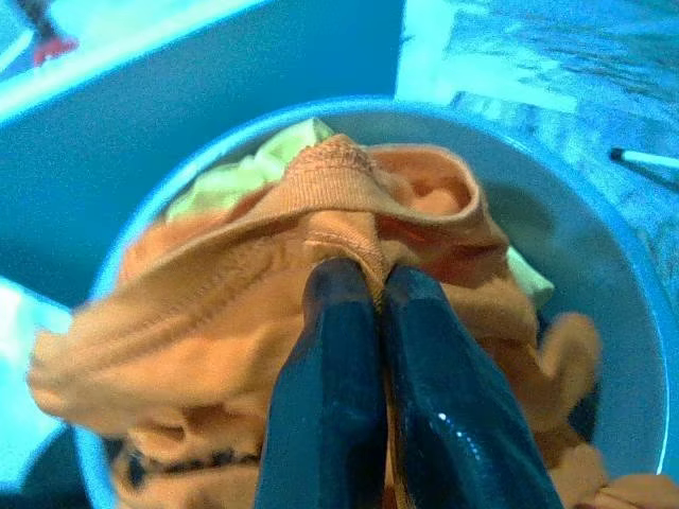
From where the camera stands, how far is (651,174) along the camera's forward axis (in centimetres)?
97.0

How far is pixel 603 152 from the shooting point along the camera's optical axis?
996mm

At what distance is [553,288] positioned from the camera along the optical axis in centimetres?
28.5

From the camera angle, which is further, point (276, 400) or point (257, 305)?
point (257, 305)

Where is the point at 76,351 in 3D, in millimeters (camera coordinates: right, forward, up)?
(-88, 139, -31)

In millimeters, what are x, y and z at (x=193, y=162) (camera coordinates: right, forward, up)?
(-100, 282, 62)

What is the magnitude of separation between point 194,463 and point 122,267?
4.98 inches

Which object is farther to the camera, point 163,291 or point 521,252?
point 521,252

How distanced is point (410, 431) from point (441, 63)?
1.205 m

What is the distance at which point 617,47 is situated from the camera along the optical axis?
1.137m

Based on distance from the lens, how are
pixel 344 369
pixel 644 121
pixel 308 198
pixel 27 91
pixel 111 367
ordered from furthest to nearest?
pixel 644 121, pixel 27 91, pixel 111 367, pixel 308 198, pixel 344 369

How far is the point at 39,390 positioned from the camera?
15.7cm

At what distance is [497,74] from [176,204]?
105.6 centimetres

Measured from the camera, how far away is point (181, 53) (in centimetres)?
27.3

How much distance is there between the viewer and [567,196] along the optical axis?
0.259m

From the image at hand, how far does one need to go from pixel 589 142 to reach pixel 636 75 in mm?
274

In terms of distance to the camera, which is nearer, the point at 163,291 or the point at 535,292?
the point at 163,291

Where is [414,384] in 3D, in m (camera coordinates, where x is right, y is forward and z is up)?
(0.010, 0.062, -0.018)

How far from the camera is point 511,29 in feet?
3.841

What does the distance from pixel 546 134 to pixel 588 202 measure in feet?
2.876

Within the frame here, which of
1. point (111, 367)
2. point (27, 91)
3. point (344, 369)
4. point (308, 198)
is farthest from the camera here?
point (27, 91)

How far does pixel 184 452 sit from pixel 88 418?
0.132 ft

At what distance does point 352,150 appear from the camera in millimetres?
116
